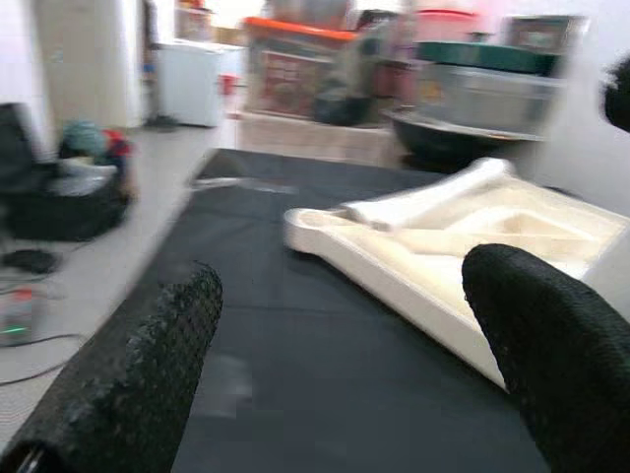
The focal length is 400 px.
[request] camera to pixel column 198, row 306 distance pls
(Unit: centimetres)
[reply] 8.2 centimetres
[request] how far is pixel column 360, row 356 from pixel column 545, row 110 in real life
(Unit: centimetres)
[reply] 91.8 centimetres
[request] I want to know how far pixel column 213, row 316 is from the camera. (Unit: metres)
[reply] 0.093 metres
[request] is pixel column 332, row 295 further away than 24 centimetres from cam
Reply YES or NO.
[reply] YES
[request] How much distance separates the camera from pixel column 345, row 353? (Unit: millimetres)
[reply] 338 millimetres
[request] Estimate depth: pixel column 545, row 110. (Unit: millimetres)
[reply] 972 millimetres
